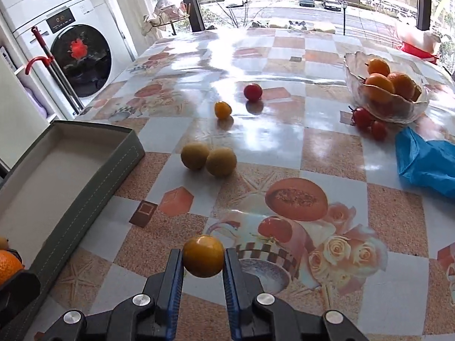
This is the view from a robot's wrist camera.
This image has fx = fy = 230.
**Question:** Give a pixel on the tray, and its distance along the optical axis in cm.
**Answer:** (88, 190), 19cm

**Question:** Give a pixel on a red tomato, and its distance along the optical axis in cm.
**Answer:** (252, 91), 25cm

**Question:** Point to a small orange fruit, then give the depth in cm.
**Answer:** (222, 109), 24cm

**Question:** Give a pixel on a small yellow-orange fruit, and its distance along the optical axis in cm.
**Answer:** (204, 256), 11cm

